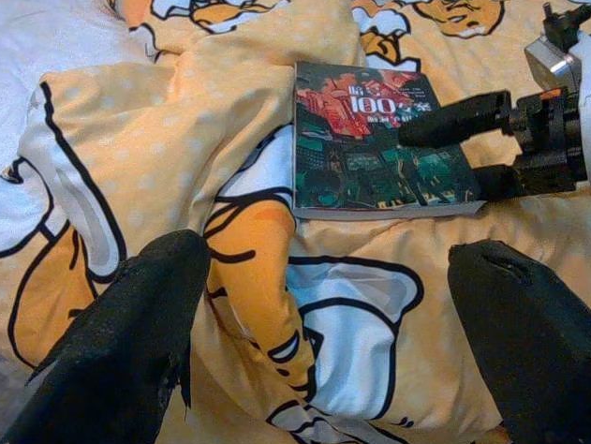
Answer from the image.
Tell me by how much the spot at (386,434) is farther from the camera than the spot at (468,170).
a: 5 cm
b: 2 cm
-> a
I'd like the distance from the camera to the spot at (243,247).
a: 13 cm
b: 27 cm
c: 39 cm
d: 19 cm
-> b
How far off is the spot at (324,426) from whoever took this picture?
a: 38 cm
b: 77 cm
-> a
How far away does the spot at (166,193) sit from the point where this was shot?
a: 188 cm
b: 99 cm
c: 52 cm
d: 28 cm
-> d
How far away does the spot at (316,24) sit from the point where this was shot?
a: 19 cm
b: 41 cm
-> b
Find the distance between the spot at (272,312) and the camera.
a: 25 cm
b: 42 cm
-> a
